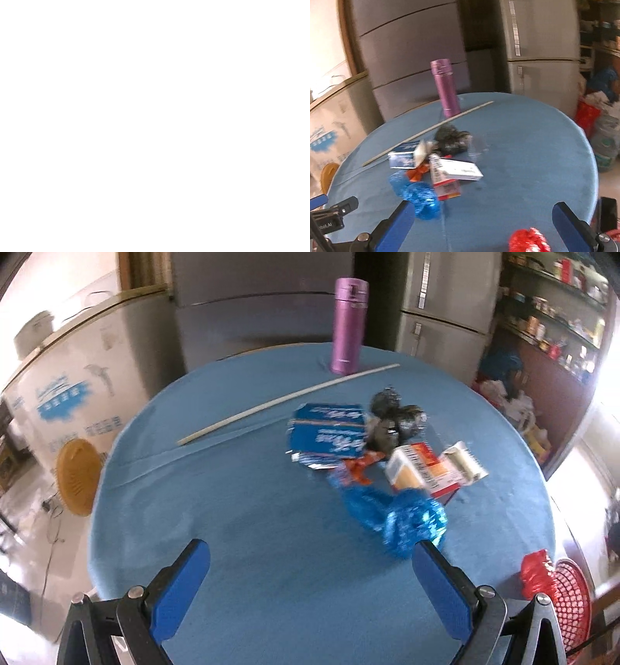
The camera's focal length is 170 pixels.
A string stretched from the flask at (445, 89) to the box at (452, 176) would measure 39.0 centimetres.
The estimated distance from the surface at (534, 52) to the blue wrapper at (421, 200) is 94.2 centimetres.
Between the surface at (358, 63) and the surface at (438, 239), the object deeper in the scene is the surface at (358, 63).
